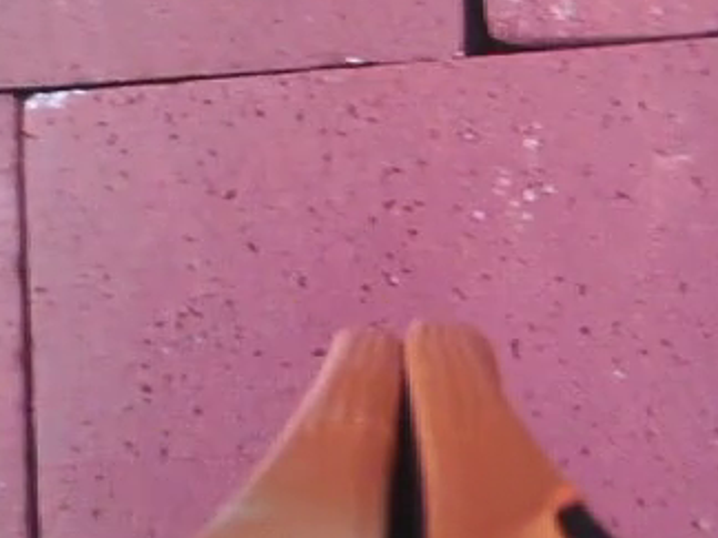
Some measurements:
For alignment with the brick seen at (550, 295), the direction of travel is right.
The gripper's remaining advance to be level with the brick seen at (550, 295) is 12.3 centimeters.
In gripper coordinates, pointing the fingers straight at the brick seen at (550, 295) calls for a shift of 3.4 centimeters right and 5.7 centimeters down.
